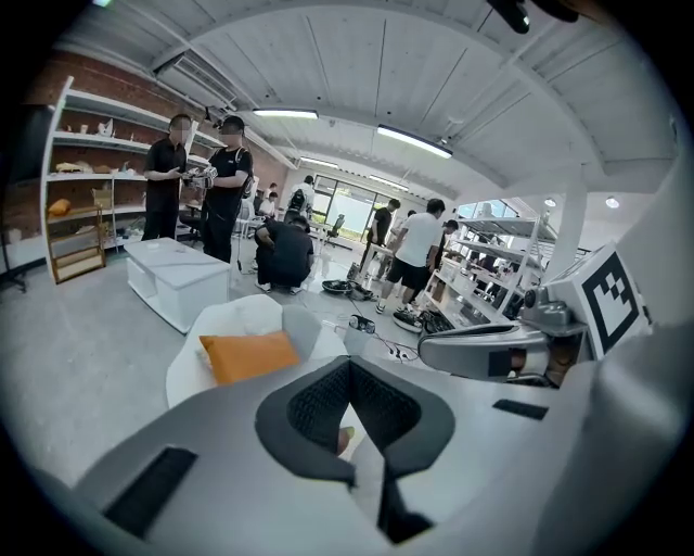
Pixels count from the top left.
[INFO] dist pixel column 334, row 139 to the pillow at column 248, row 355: 14.8 feet
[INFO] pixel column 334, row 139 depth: 10.6 feet
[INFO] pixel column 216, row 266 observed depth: 3.4 feet
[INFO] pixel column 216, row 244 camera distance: 4.3 feet
